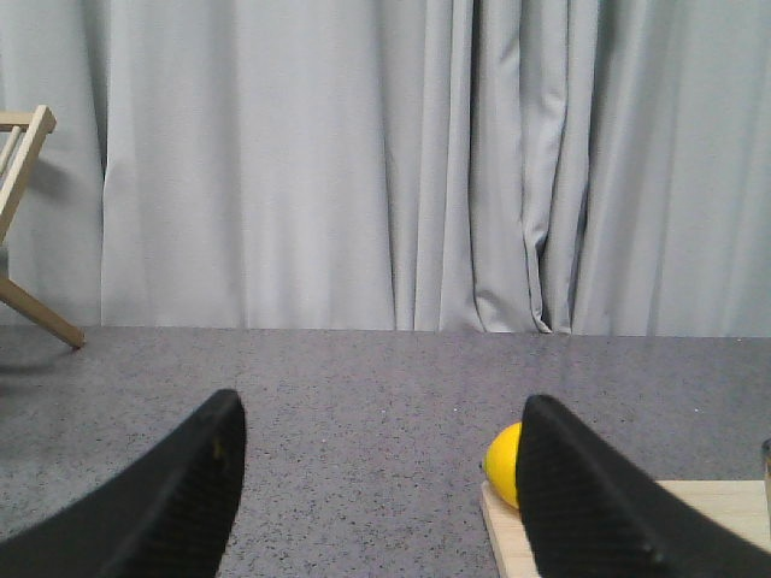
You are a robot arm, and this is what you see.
[INFO] gripper centering move for the cutting board at (735, 505): Right 10.4 inches; down 10.0 inches
[INFO] fingers to the cutting board at (735, 505) forward along the gripper's pointing direction: 10.0 inches
